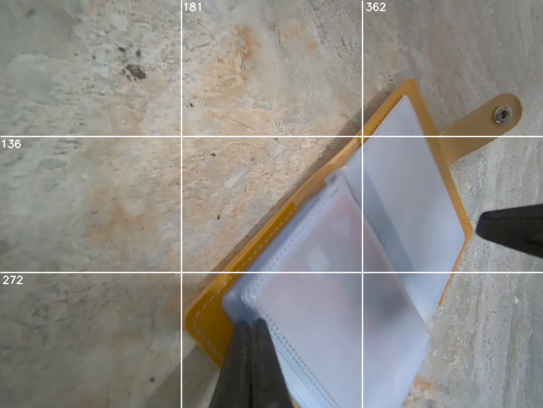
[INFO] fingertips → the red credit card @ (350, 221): 5.9 cm
